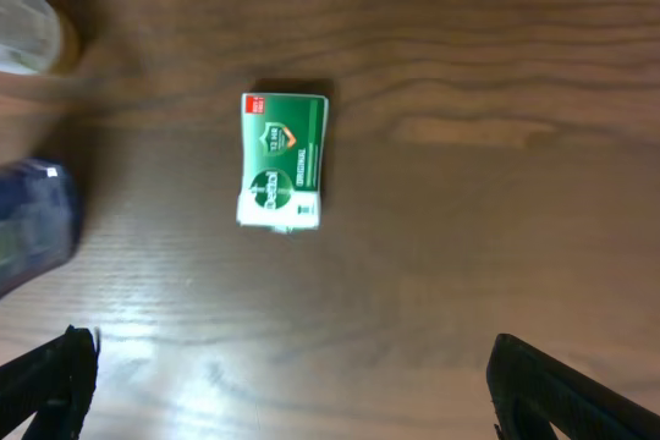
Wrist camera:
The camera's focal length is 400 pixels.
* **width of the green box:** 0.050 metres
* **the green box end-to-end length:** 0.088 metres
